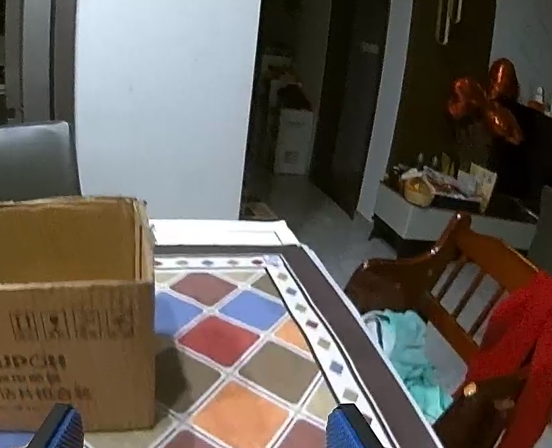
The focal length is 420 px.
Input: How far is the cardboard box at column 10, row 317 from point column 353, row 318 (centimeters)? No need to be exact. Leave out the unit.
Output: 40
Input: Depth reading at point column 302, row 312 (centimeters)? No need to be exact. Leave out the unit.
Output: 51
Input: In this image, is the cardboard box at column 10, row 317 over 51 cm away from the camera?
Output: No
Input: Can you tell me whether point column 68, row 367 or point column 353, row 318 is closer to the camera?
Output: point column 68, row 367
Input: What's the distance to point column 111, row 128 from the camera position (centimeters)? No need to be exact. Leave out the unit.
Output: 130
